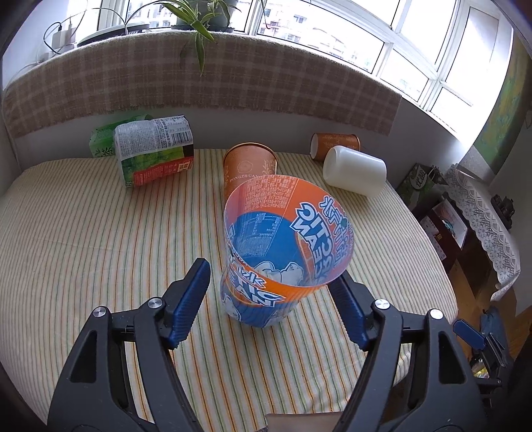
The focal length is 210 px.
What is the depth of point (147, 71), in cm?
22.4
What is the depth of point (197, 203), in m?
0.248
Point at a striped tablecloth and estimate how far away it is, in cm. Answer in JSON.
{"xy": [99, 232], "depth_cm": 18.1}
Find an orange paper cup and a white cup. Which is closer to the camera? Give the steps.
Orange paper cup: at (247, 165), depth ≈ 22.3 cm
White cup: at (354, 171), depth ≈ 30.2 cm
Comparison: 22.3 < 30.2
Answer: orange paper cup
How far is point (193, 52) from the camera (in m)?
0.228
